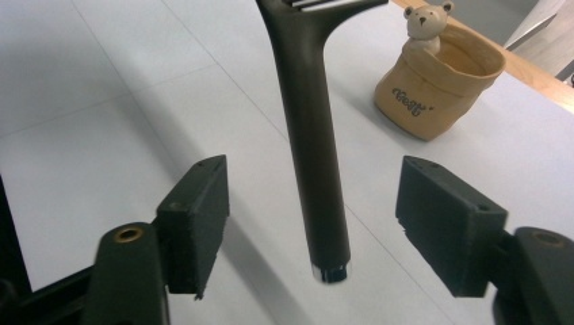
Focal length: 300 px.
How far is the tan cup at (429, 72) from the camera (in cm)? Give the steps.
True size ≈ 7.4 cm
Edge pixels: (402, 47), (469, 107)
Apparent size = √((469 - 402)² + (107 - 47)²) = 90 px
Depth = focal length · true size / apparent size = 300 · 7.4 / 90 = 24.7 cm
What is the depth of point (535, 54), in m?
1.512
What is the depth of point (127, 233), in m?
0.068
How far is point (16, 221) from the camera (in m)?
0.197
